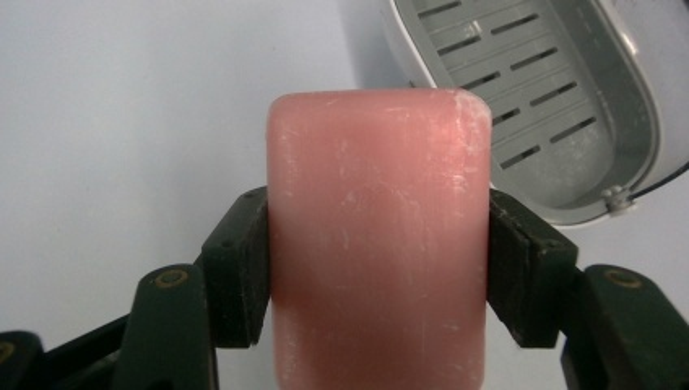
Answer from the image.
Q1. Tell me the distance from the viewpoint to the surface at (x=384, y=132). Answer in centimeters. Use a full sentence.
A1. The surface at (x=384, y=132) appears at a camera distance of 6.9 centimeters.

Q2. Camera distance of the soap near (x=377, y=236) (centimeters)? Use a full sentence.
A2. The soap near (x=377, y=236) lies at roughly 7.1 centimeters from the camera.

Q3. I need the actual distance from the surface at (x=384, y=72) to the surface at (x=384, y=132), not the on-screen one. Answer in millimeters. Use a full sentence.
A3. The distance separating the surface at (x=384, y=72) and the surface at (x=384, y=132) is roughly 118 millimeters.

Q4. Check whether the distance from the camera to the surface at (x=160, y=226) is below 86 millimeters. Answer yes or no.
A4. No.

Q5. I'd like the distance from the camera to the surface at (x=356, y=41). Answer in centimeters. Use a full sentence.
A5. In camera coordinates, the surface at (x=356, y=41) has a depth of 17.8 centimeters.

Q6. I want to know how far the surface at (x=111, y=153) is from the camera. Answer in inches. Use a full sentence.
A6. The estimated depth of the surface at (x=111, y=153) from the camera is 7.0 inches.

